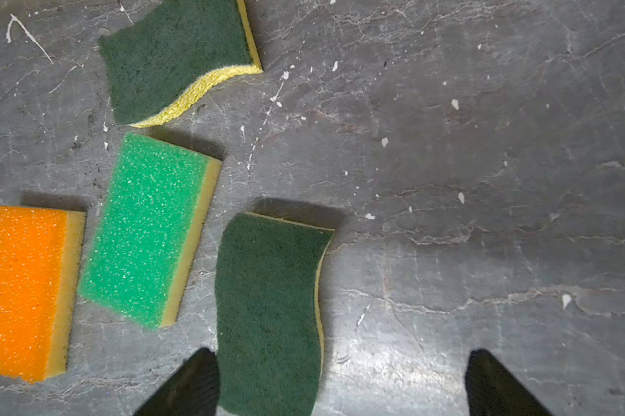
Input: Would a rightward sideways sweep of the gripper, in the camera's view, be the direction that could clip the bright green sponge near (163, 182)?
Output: no
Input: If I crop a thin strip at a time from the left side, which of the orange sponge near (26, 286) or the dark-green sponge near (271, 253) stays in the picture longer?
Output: the dark-green sponge
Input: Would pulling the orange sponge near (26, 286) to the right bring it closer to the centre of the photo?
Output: yes
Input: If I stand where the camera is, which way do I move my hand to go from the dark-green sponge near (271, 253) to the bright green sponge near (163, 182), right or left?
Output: left
